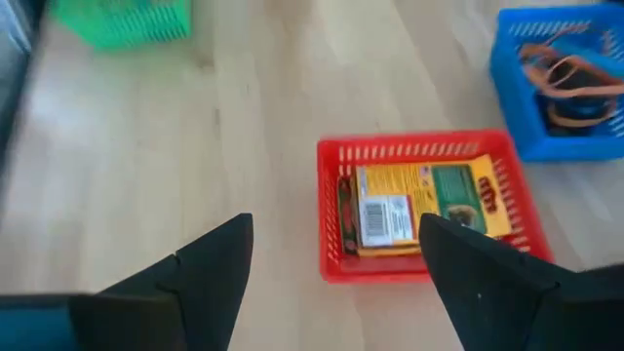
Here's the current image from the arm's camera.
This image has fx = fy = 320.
Input: Is the red tray seen at (x=343, y=152) located more than 1.1 centimetres to one side of the gripper's pointing line?
Output: Yes
Input: Should the red tray seen at (x=343, y=152) go down or up in the frame in order to reach the green tray seen at (x=115, y=23)?
Output: up
Input: Compared with the green tray seen at (x=115, y=23), which side is the red tray seen at (x=343, y=152) on in the image, left or right?
Output: right
